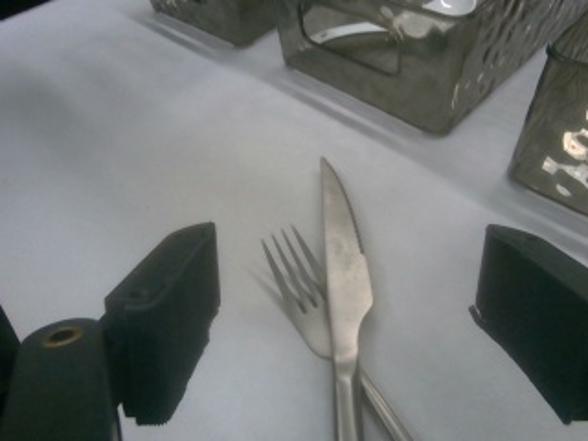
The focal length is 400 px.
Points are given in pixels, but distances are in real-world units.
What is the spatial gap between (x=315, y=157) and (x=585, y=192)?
0.482 ft

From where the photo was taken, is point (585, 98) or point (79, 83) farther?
point (79, 83)

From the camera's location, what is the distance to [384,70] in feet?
0.788

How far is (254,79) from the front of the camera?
315 millimetres

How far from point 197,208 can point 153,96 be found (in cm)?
13.3

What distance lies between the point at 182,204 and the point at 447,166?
16.0 cm

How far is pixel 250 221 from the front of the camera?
0.751ft

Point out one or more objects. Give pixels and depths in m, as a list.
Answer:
- steel knife [346,267]: 0.190 m
- fork [294,276]: 0.198 m

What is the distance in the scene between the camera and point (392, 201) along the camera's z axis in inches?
8.78

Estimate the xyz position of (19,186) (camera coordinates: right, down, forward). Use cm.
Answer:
(-18.5, -2.3, 27.6)

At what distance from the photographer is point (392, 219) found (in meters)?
0.215

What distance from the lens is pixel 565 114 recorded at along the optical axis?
0.559 feet

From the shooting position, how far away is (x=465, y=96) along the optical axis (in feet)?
0.770

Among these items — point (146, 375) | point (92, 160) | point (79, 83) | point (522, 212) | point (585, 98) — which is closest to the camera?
point (146, 375)

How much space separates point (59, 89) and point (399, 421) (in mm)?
361

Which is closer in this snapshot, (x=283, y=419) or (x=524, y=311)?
(x=524, y=311)

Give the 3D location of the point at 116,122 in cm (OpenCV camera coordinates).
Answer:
(-13.3, -7.4, 30.6)

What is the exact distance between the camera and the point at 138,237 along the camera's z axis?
233 mm
